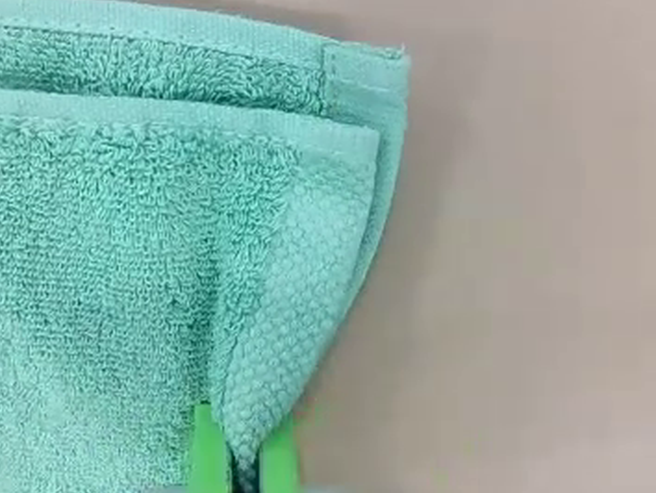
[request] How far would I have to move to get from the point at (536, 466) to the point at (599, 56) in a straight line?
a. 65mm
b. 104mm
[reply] b.
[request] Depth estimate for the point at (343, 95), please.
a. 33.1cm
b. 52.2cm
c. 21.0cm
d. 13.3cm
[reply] d.
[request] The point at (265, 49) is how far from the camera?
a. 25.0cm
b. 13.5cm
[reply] b.
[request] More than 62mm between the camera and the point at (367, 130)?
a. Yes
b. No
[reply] a.
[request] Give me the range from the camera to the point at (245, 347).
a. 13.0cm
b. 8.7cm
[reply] a.
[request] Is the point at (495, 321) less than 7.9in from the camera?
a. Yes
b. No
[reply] a.
